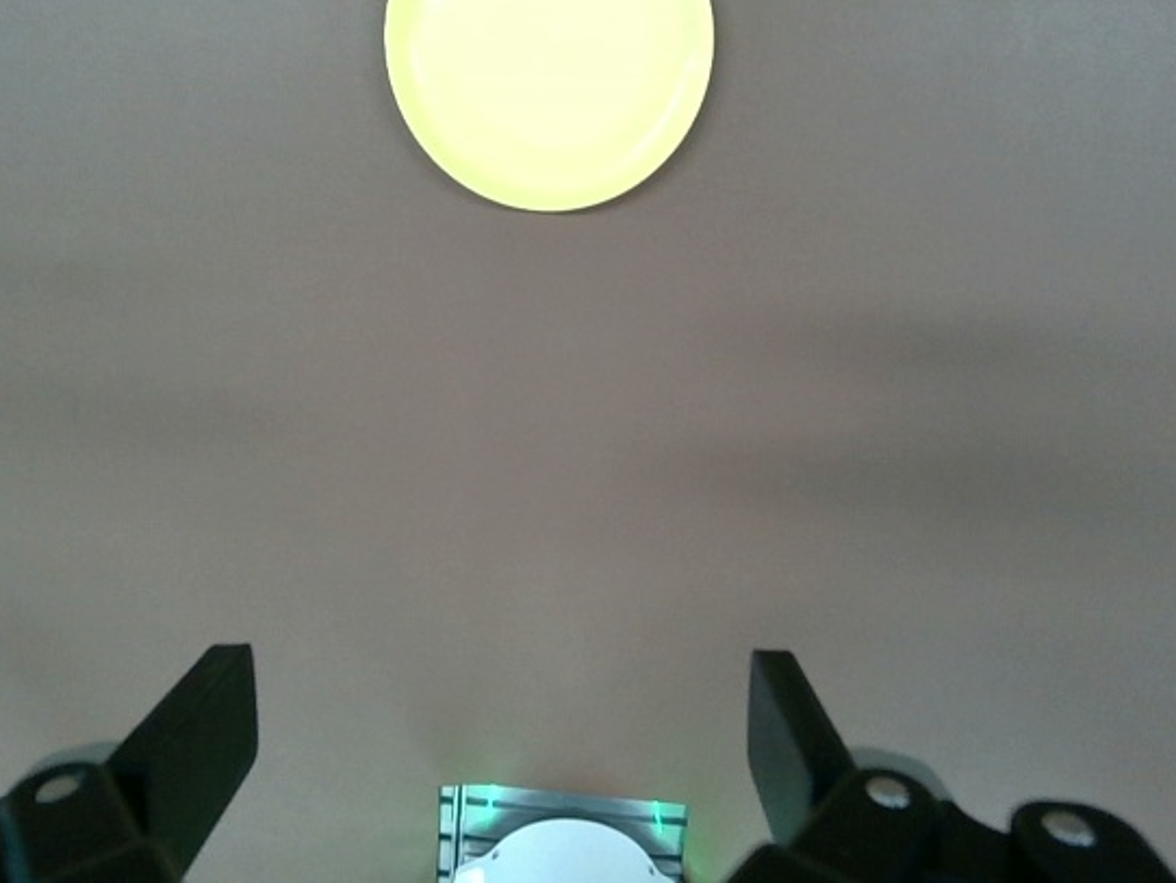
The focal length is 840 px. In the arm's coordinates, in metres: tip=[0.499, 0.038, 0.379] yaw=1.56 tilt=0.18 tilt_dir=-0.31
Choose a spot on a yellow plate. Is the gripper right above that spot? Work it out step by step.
Yellow plate: pixel (550, 42)
Going straight down, the gripper lands at: (575, 289)
Error right in the image ≈ -0.013 m
Error up in the image ≈ 0.147 m
Image right, in the arm's axes = (cos(yaw), sin(yaw)) = (cos(1.56), sin(1.56)) = (0.011, 1.000)
Image up, in the arm's axes = (-sin(yaw), cos(yaw)) = (-1.000, 0.011)
Move = error right × image right + error up × image up = -0.013 × (0.011, 1.000) + 0.147 × (-1.000, 0.011) = (-0.147, -0.011) m
Target = tip + move = (0.499, 0.038) + (-0.147, -0.011) = (0.352, 0.027) m
Length of the move = √((-0.147)² + (-0.011)²) = 0.147 m
Lined up (within 0.02 m)? 0.147 ≥ 0.02, so no
